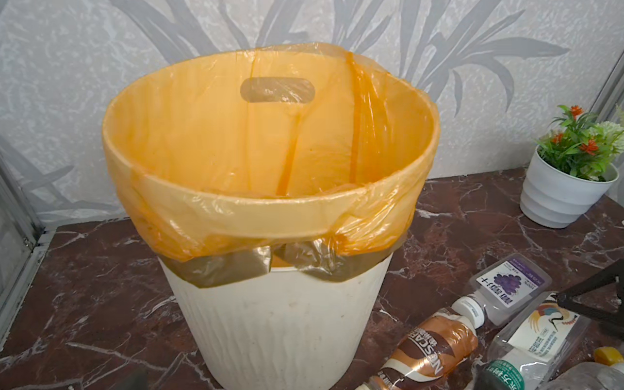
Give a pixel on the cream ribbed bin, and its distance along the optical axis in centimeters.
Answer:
(277,330), 26.3 centimeters

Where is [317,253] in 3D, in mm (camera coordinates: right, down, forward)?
(3, 36, 211)

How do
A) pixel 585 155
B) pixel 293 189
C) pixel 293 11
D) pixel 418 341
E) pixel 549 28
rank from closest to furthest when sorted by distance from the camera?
pixel 418 341 < pixel 293 189 < pixel 293 11 < pixel 585 155 < pixel 549 28

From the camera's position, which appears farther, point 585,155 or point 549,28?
point 549,28

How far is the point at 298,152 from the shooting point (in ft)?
1.429

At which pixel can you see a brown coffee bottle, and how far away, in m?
(424,355), 0.371 m

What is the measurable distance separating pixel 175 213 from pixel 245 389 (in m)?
0.246

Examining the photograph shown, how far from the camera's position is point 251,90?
1.301 feet

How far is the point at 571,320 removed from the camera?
40.7cm

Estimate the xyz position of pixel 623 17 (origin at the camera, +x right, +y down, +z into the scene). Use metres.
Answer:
(0.609, -0.324, 0.658)

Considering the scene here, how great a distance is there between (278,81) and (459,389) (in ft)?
1.363

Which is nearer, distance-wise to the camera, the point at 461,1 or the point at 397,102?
the point at 397,102

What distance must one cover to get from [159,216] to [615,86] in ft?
3.119

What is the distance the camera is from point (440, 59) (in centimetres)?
62.0

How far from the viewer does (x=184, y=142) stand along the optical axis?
0.364 m

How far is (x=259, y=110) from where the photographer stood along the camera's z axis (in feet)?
1.354

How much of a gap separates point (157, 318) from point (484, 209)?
24.41 inches

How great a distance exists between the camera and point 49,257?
0.516 m

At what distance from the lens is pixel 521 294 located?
1.516 feet
